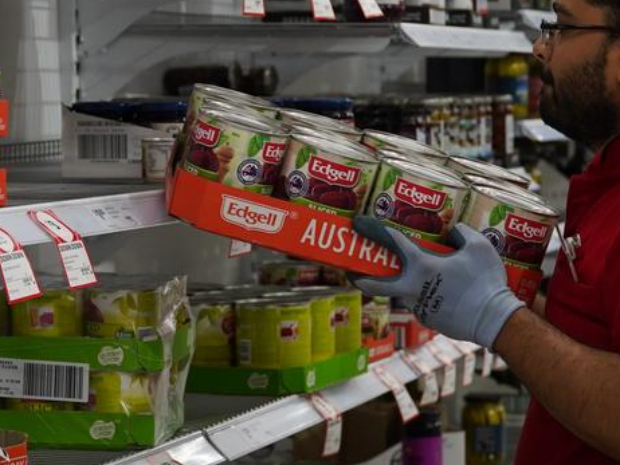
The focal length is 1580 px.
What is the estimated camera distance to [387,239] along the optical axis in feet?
7.42

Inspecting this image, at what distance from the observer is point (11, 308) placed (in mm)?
2593

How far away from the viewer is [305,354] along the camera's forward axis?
306 centimetres

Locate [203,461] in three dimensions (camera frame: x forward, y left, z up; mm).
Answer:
(2646, 178, -383)

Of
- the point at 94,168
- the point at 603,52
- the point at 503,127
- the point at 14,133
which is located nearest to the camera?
the point at 603,52

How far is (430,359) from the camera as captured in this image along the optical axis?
371 cm

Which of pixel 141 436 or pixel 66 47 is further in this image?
pixel 66 47

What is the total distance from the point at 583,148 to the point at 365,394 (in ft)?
8.73

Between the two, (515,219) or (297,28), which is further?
(297,28)

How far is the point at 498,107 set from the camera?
447 cm

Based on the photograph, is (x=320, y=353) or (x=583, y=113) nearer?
(x=583, y=113)

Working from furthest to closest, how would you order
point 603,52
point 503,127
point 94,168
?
point 503,127
point 94,168
point 603,52

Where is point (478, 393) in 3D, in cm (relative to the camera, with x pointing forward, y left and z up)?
(488, -52, -50)

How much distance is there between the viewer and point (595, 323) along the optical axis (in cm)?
219

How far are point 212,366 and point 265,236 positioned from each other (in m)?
0.81

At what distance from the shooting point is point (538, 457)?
2.33 meters

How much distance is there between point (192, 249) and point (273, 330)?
47.3 inches

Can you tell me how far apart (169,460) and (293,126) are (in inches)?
23.0

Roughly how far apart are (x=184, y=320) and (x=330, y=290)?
0.60 m

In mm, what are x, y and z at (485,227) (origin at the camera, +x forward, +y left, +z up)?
(2368, -263, 8)

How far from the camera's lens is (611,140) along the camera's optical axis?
7.55 feet

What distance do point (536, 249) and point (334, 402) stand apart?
33.2 inches

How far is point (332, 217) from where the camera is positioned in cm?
231
